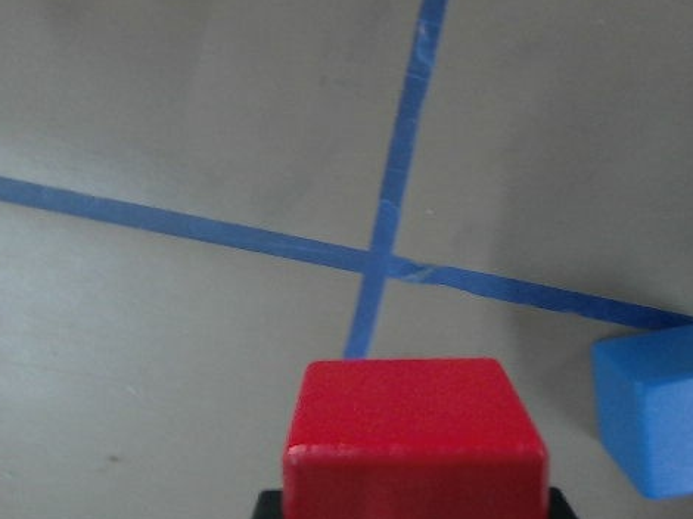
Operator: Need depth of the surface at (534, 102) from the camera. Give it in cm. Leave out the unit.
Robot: 27.4
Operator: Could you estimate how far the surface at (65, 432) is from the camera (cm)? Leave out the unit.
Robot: 29.9
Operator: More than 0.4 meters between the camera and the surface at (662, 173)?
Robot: no
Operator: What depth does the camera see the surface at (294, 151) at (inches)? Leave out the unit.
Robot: 10.9
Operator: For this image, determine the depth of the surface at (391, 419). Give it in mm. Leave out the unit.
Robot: 139
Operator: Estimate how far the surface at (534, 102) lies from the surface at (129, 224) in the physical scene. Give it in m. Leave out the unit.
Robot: 0.171
